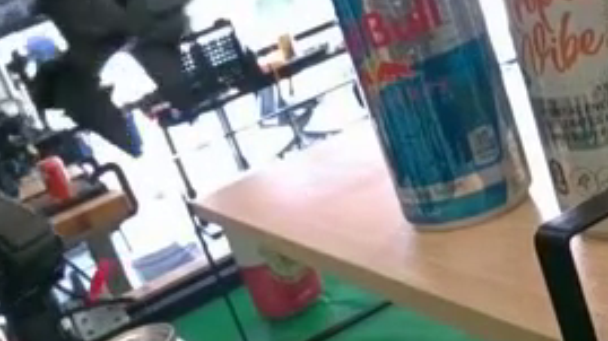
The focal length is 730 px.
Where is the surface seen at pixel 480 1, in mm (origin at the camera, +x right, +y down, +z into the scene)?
(65, -62, 287)

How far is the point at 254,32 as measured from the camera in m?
3.647

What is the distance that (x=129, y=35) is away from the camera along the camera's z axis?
0.565m

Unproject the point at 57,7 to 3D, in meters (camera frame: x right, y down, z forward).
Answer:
(-0.190, -0.124, 0.575)

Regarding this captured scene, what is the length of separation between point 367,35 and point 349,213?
0.344 ft

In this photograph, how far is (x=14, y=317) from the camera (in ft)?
2.327

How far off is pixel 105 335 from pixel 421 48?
23.97 inches

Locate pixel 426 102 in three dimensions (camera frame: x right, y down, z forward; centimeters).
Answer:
(4.4, -2.4, 27.7)

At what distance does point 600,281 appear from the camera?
0.682ft

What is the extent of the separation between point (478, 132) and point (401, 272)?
62mm

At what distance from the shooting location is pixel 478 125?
0.919ft

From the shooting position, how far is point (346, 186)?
1.341 feet

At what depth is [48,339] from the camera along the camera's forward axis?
2.369ft

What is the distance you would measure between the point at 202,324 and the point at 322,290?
13.6 centimetres

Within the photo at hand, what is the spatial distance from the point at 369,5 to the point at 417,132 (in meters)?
0.049

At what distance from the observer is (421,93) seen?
27.7 cm

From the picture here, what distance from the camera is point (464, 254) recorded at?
0.258 m
